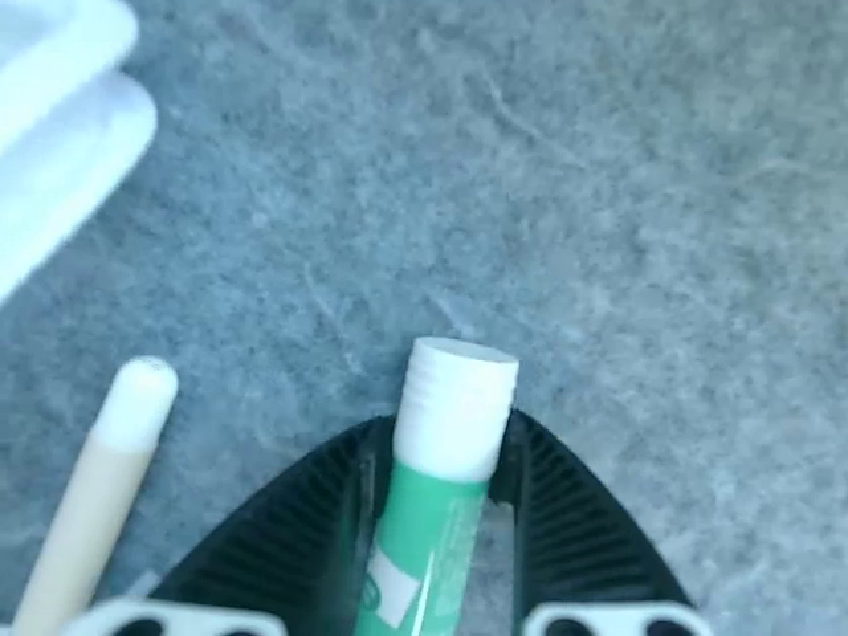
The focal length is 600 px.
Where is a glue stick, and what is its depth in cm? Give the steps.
Position in the image: (457, 384)
Endpoints: (390, 484), (482, 503)
Apparent size = sqrt((482 - 390)**2 + (503 - 484)**2) = 94 px
Real size ~ 1.7 cm
Distance = focal length * real size / apparent size = 600 * 1.7 / 94 = 10.9 cm
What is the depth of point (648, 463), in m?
0.124
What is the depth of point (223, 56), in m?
0.115
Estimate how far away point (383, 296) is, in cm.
12.0
